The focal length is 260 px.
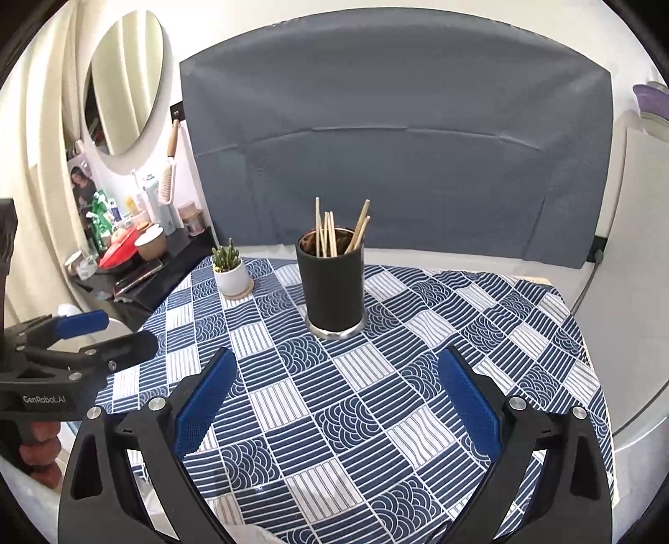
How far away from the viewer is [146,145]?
598 millimetres

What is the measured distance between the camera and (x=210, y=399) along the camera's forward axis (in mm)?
85

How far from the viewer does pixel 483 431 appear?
0.212ft

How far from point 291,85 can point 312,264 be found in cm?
42.8

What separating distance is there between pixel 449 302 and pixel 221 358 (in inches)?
18.94

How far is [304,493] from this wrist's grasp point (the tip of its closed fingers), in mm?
253

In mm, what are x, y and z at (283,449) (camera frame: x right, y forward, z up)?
(-68, 286, -228)

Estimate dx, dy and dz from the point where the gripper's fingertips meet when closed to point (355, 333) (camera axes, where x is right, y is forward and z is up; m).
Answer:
(0.038, 0.321, -0.061)

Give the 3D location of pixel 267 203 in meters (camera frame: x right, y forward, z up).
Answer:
(-0.177, 0.654, 0.201)

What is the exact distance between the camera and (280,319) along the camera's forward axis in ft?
1.61

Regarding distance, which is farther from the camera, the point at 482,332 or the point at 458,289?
the point at 458,289

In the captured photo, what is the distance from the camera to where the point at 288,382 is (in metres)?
0.38

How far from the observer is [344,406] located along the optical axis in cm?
33.7

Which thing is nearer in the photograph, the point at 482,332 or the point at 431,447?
the point at 431,447

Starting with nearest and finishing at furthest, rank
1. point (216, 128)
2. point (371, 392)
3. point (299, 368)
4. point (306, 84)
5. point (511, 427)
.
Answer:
1. point (511, 427)
2. point (371, 392)
3. point (299, 368)
4. point (306, 84)
5. point (216, 128)

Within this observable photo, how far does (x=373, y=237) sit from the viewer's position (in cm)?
64.5

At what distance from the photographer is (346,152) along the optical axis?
0.53 meters

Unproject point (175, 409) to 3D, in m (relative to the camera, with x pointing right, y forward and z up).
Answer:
(-0.053, 0.066, -0.044)

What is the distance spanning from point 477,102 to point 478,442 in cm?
59.0

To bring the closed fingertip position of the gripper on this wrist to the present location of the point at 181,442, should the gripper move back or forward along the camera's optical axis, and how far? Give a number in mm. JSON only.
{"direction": "back", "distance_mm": 70}

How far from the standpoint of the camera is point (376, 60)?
15.22 inches

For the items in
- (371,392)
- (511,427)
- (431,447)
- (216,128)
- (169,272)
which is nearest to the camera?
(511,427)

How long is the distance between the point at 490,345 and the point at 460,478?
9.56 inches

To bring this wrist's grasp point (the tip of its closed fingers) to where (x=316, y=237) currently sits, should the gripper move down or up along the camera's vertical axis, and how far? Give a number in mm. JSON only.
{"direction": "up", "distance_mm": 105}

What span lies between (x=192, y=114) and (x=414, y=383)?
82.1 cm

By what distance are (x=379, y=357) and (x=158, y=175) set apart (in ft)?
2.74

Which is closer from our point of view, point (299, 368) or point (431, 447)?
point (431, 447)
